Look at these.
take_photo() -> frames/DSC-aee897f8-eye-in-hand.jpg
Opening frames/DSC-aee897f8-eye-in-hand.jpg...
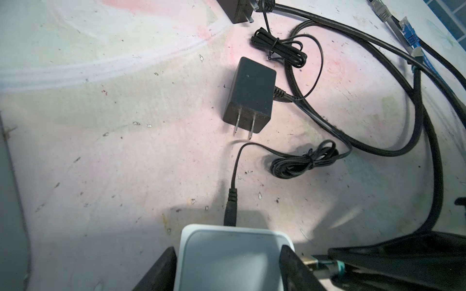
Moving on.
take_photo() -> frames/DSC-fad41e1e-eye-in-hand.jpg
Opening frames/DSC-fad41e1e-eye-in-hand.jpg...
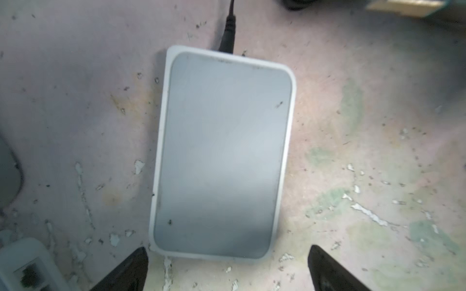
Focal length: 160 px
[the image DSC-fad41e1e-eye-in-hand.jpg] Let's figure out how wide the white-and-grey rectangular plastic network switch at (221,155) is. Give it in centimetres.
7.1 centimetres
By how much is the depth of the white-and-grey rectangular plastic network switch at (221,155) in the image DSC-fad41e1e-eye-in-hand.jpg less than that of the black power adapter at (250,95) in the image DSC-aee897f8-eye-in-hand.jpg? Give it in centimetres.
3.8 centimetres
